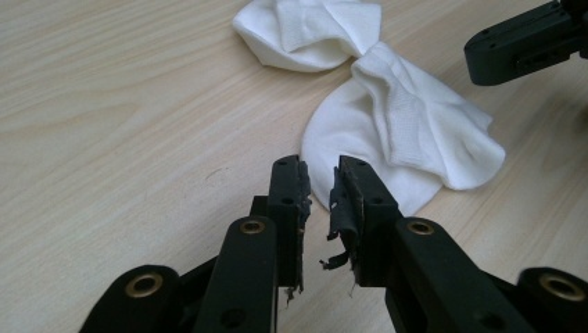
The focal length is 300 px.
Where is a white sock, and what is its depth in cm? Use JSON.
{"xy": [303, 35], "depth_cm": 18.2}
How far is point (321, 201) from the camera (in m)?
0.147
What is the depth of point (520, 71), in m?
0.146
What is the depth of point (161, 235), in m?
0.131
